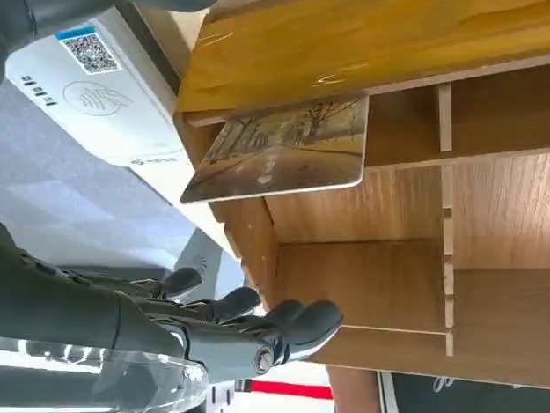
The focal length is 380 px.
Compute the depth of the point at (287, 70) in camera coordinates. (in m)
0.146 metres.
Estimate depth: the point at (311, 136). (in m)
0.123 metres.
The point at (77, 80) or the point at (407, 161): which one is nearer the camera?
The point at (407, 161).
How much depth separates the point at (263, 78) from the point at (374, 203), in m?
0.070 metres.
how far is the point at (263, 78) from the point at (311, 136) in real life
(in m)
0.042 metres.
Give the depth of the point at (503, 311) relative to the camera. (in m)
0.219 metres.
